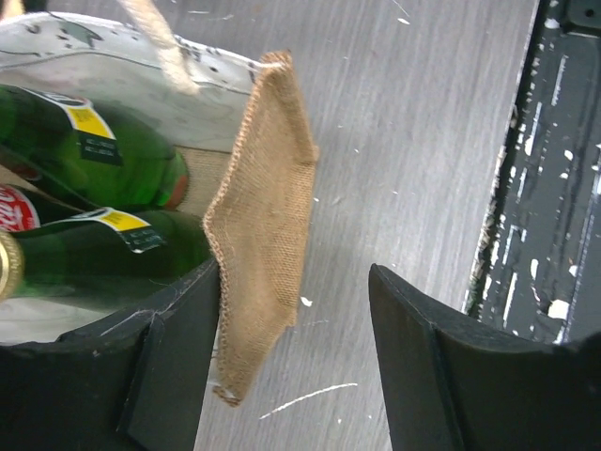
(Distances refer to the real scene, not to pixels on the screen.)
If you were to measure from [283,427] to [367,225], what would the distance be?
0.552 ft

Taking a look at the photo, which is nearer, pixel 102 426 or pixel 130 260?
pixel 102 426

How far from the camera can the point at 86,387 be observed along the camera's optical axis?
5.6 cm

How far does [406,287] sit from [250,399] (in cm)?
21.9

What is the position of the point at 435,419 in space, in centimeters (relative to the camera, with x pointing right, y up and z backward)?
(2.8, -4.1, -7.7)

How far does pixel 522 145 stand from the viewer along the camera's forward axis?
0.903 ft

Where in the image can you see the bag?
(267, 216)

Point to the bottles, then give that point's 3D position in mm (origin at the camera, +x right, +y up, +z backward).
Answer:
(103, 245), at (-90, -9, -167)

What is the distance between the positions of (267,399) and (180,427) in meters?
0.20

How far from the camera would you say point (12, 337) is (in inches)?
6.80

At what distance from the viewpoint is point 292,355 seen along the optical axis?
0.929 feet

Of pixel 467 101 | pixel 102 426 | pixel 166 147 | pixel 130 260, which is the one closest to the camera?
pixel 102 426

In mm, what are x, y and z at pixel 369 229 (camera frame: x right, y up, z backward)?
(53, -2, -283)

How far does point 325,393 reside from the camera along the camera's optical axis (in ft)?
0.92

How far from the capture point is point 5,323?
0.607ft

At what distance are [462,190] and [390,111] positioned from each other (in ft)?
0.27

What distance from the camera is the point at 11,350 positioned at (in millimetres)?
42

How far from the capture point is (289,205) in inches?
10.49

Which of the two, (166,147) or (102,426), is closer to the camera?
(102,426)
